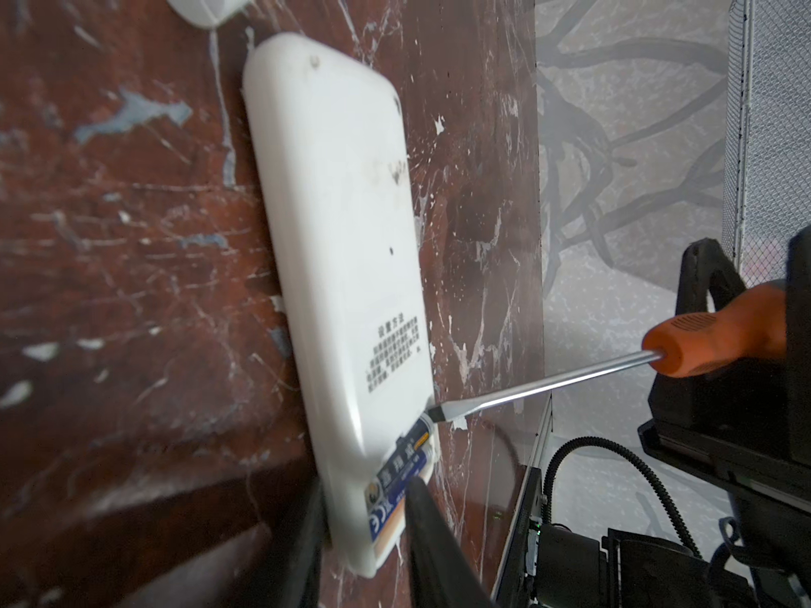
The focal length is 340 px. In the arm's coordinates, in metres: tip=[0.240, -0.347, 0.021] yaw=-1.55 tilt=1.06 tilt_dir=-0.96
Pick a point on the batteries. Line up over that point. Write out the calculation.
Batteries: pixel (396, 474)
Spot straight below the gripper: (359, 499)
Offset right in the image ≈ 0.011 m
Offset up in the image ≈ 0.004 m
Image right, in the arm's axes = (cos(yaw), sin(yaw)) = (cos(-1.55), sin(-1.55)) = (0.021, -1.000)
Image up, in the arm's axes = (-sin(yaw), cos(yaw)) = (1.000, 0.021)
Move = offset right · image right + offset up · image up = 0.011 · (0.021, -1.000) + 0.004 · (1.000, 0.021) = (0.004, -0.011) m
Target = tip + move = (0.240, -0.347) + (0.004, -0.011) = (0.244, -0.358) m
Distance to move = √(0.004² + (-0.011)²) = 0.012 m
Lined up to begin with (within 0.02 m)? 0.012 < 0.02, so yes
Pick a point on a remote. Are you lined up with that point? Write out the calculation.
Remote: pixel (340, 237)
Spot straight below the gripper: (359, 499)
Offset right in the image ≈ -0.017 m
Offset up in the image ≈ 0.064 m
Image right, in the arm's axes = (cos(yaw), sin(yaw)) = (cos(-1.55), sin(-1.55)) = (0.021, -1.000)
Image up, in the arm's axes = (-sin(yaw), cos(yaw)) = (1.000, 0.021)
Move = offset right · image right + offset up · image up = -0.017 · (0.021, -1.000) + 0.064 · (1.000, 0.021) = (0.064, 0.018) m
Target = tip + move = (0.240, -0.347) + (0.064, 0.018) = (0.304, -0.329) m
Distance to move = √(0.064² + 0.018²) = 0.066 m
Lined up (within 0.02 m)? 0.066 ≥ 0.02, so no
